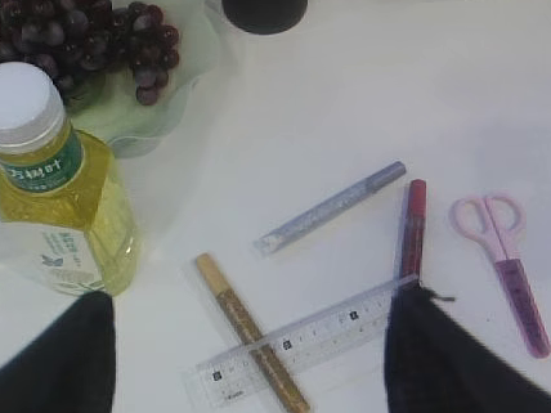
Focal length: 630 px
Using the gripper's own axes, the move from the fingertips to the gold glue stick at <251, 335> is zero centimetres to the right, nineteen centimetres down and twenty-six centimetres forward.
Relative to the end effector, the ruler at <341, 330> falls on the right.
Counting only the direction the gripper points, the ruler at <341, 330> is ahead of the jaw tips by twenty-seven centimetres.
